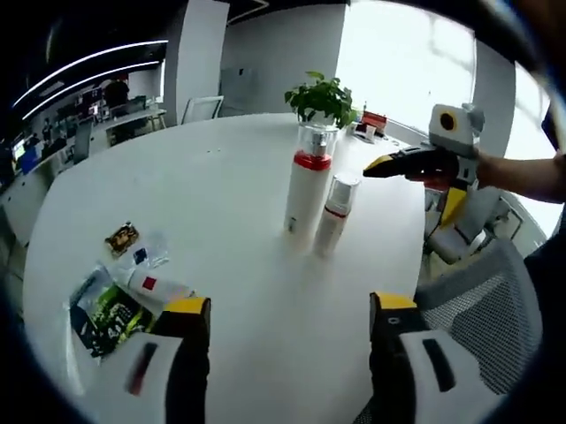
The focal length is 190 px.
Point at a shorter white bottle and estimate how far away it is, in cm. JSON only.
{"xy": [335, 212], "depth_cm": 20.4}
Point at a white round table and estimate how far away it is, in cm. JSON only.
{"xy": [221, 177], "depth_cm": 40.6}
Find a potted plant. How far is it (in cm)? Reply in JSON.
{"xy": [323, 97], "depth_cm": 78.0}
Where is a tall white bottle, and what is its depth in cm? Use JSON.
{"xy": [307, 190], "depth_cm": 22.1}
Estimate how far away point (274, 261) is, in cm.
24.4
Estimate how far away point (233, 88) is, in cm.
289.5
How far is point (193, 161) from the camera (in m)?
0.465
